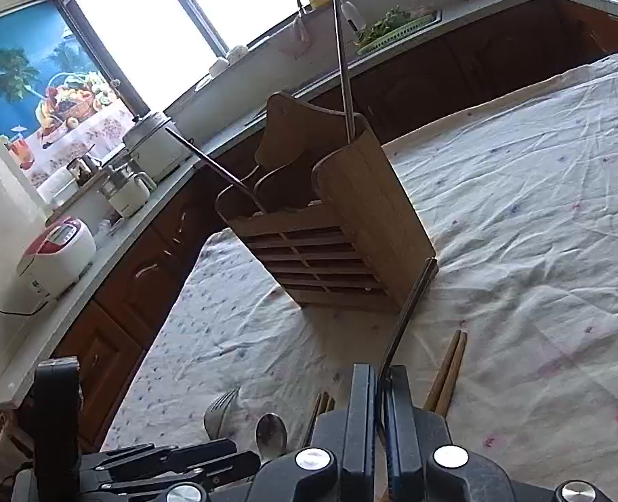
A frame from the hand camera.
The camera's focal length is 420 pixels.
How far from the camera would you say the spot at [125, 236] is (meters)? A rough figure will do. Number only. 1.32
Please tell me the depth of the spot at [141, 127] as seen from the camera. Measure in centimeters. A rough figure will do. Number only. 184
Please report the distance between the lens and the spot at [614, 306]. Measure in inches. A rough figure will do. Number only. 8
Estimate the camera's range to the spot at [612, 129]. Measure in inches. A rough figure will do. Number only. 13
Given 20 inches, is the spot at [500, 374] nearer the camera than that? yes
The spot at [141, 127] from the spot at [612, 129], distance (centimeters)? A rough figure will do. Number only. 194
